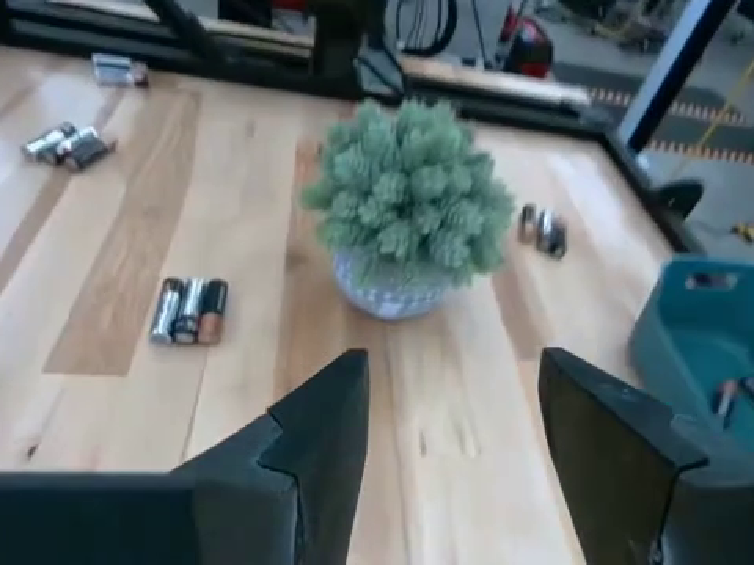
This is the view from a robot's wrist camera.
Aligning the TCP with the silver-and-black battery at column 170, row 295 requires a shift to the left.
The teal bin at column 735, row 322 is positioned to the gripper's right.
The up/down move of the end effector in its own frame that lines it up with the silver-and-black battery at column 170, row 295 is 70 mm down.
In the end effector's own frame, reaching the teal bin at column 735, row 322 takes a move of 276 mm right, 126 mm down and 302 mm forward.
